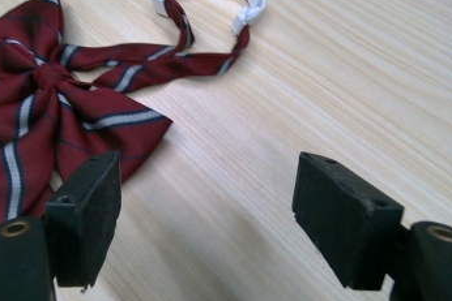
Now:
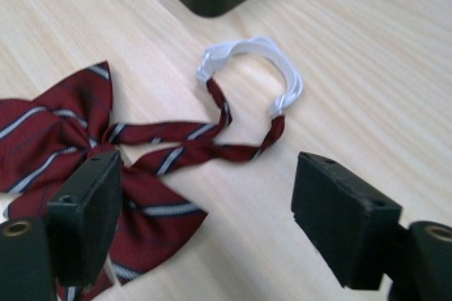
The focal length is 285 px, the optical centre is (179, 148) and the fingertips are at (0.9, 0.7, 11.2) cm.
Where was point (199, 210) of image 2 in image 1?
[161, 117]
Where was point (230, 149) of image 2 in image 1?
[193, 60]
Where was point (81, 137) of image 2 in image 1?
[27, 58]
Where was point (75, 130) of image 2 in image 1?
[19, 53]
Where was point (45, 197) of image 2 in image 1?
out of view
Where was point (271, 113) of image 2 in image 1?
[236, 29]
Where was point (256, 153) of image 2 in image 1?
[222, 65]
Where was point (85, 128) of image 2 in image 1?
[32, 51]
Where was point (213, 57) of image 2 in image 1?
out of view
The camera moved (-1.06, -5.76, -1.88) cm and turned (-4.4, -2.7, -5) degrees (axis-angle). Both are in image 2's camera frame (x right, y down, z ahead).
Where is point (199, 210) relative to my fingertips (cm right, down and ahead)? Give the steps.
Same point in image 1: (161, 117)
Lens distortion: small
With the camera's turn undone = (161, 117) rotated by (4.4, 2.7, 5) degrees = (178, 94)
Disparity in y = 94 − 210 = -116 px
Pixels from centre = 94 − 148 = -54 px
Depth = (focal length × move down − pixels from centre × move ahead) / disparity = (285 × (-5.76) − (-54) × (-1.88)) / (-116) = (-1641.6 − 101.52) / (-116) = -1743.12 / (-116) = 15.0 cm
Right of the camera = (x − centre x) × depth / focal length = (199 − 179) × 15.0 / 285 = 1.1 cm
Down from the camera = (y − centre y) × depth / focal length = (210 − 148) × 15.0 / 285 = 3.3 cm
Offset = (right, down, depth) − fingertips = (1.1, 3.3, 15.0) − (0.9, 0.7, 11.2) = (0.2, 2.6, 3.8) cm
Is that point where the fingertips would close? no
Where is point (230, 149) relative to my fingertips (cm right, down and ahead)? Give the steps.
Same point in image 1: (193, 60)
Lens distortion: small
With the camera's turn undone = (193, 60) rotated by (4.4, 2.7, 5) degrees = (216, 37)
Disparity in y = 37 − 149 = -112 px
Pixels from centre = 37 − 148 = -111 px
Depth = (focal length × move down − pixels from centre × move ahead) / disparity = (285 × (-5.76) − (-111) × (-1.88)) / (-112) = (-1641.6 − 208.68) / (-112) = -1850.28 / (-112) = 16.5 cm
Right of the camera = (x − centre x) × depth / focal length = (230 − 179) × 16.5 / 285 = 3.0 cm
Down from the camera = (y − centre y) × depth / focal length = (149 − 148) × 16.5 / 285 = 0.1 cm
Offset = (right, down, depth) − fingertips = (3.0, 0.1, 16.5) − (0.9, 0.7, 11.2) = (2.1, -0.6, 5.3) cm
Is that point where the fingertips would close? no
